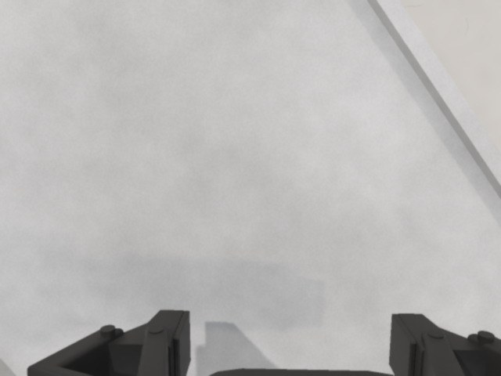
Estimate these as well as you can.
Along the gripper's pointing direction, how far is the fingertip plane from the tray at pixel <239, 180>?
Still 22 mm.
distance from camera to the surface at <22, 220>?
166 mm from the camera.
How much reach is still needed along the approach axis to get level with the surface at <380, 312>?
Close to 23 mm.
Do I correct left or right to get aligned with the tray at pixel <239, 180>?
It's left for the tray at pixel <239, 180>.
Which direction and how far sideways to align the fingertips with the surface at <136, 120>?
Roughly 58 mm to the left for the surface at <136, 120>.
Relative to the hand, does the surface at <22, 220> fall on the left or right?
Left for the surface at <22, 220>.
